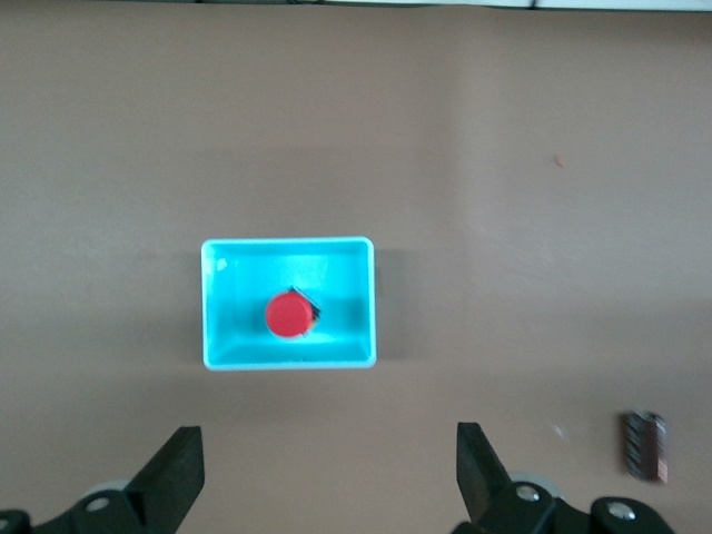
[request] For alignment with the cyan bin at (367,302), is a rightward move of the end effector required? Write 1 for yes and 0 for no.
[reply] 1
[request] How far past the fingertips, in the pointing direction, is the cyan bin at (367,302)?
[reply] 8.3 inches forward.
